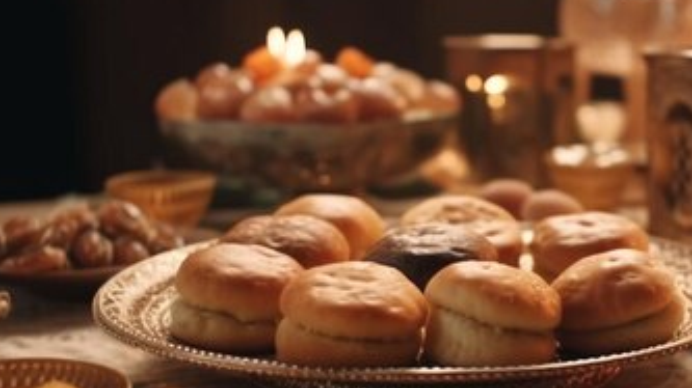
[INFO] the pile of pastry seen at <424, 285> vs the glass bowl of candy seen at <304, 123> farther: the glass bowl of candy
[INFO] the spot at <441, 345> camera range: 1105 millimeters
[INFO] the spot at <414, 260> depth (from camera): 1156 millimeters
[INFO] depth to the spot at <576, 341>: 1139 millimeters
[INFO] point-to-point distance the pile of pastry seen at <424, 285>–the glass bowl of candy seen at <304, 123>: 451 millimeters
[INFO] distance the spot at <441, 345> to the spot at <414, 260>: 71 millimeters
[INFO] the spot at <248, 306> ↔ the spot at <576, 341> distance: 180 millimeters
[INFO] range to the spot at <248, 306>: 1116 millimeters
